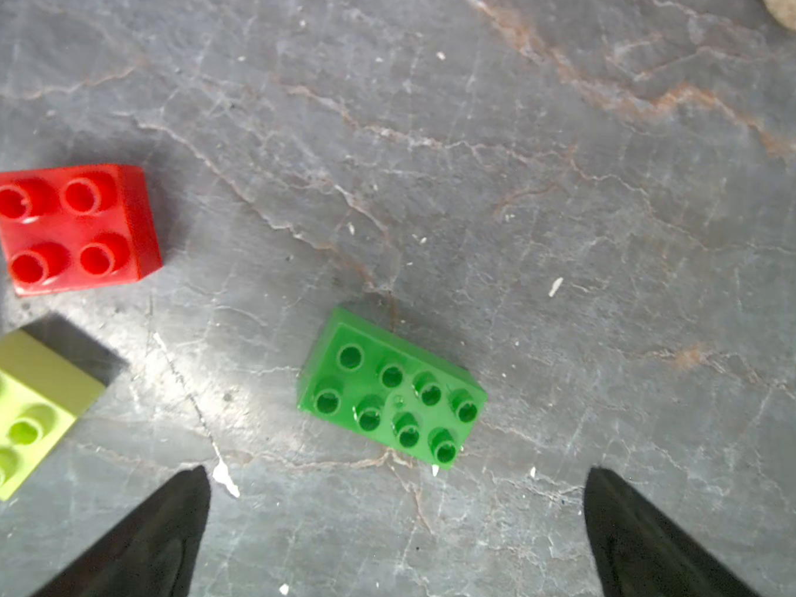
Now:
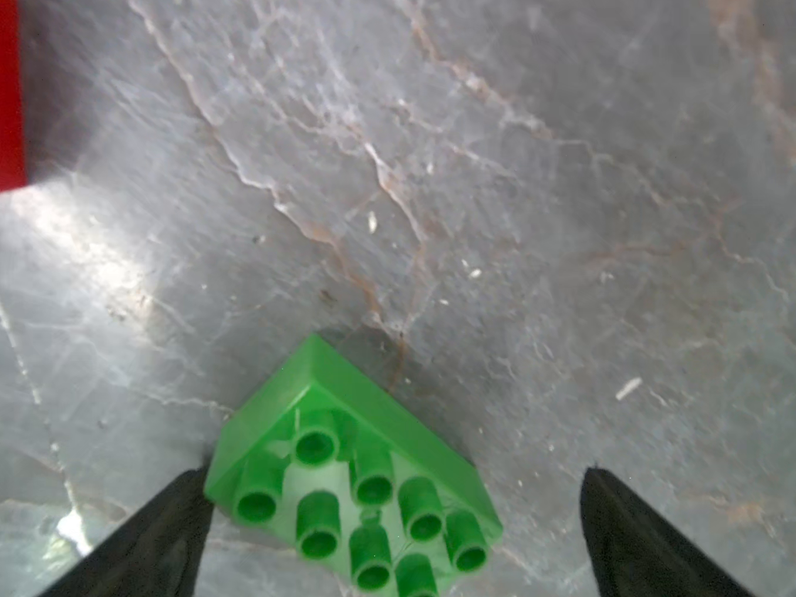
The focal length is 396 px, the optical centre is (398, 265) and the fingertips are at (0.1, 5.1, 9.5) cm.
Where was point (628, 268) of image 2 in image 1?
[522, 207]
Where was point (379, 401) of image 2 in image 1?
[387, 335]
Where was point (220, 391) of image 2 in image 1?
[290, 358]
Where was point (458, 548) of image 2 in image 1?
[457, 406]
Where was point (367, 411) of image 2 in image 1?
[379, 335]
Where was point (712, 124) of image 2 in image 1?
[540, 104]
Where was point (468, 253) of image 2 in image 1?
[415, 229]
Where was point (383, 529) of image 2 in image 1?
[409, 412]
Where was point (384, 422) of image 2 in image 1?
[391, 341]
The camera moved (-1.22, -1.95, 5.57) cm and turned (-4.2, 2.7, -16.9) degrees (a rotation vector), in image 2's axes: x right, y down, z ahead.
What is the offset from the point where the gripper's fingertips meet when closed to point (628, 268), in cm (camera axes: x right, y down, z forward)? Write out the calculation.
Match in image 1: (522, 207)
Lens distortion: small
Without the rotation = (522, 207) rotated by (4.2, -2.7, 16.9) degrees = (519, 214)
Parallax in x = 519 - 628 = -109 px
Pixels from centre = 519 - 398 = 121 px
Depth = (focal length · move right - pixels from centre · move ahead) / parallax = (396 · (-1.22) - 121 · 5.57) / (-109) = (-483.12 - 673.97) / (-109) = -1157.09 / (-109) = 10.6 cm
Right of the camera = (x - centre x) · depth / focal length = (628 - 398) · 10.6 / 396 = 6.2 cm
Down from the camera = (y - centre y) · depth / focal length = (268 - 265) · 10.6 / 396 = 0.1 cm
From the fingertips = (right, down, depth) - fingertips = (6.2, 0.1, 10.6) - (0.1, 5.1, 9.5) = (6.1, -5.0, 1.1) cm
Would closing now pinch that exact spot? no
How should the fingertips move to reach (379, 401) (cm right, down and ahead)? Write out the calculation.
Match in image 1: (387, 335)
Lens distortion: small
Without the rotation = (387, 335) rotated by (4.2, -2.7, 16.9) degrees = (353, 297)
Parallax in y = 297 - 401 = -104 px
Pixels from centre = 297 - 265 = 32 px
Depth = (focal length · move down - pixels from centre · move ahead) / parallax = (396 · (-1.95) - 32 · 5.57) / (-104) = (-772.2 - 178.24) / (-104) = -950.44 / (-104) = 9.1 cm
Right of the camera ≈ -0.4 cm
Down from the camera ≈ 2.9 cm
From the fingertips = (right, down, depth) - fingertips = (-0.4, 2.9, 9.1) - (0.1, 5.1, 9.5) = (-0.5, -2.2, -0.4) cm
Would closing now pinch that exact spot? no
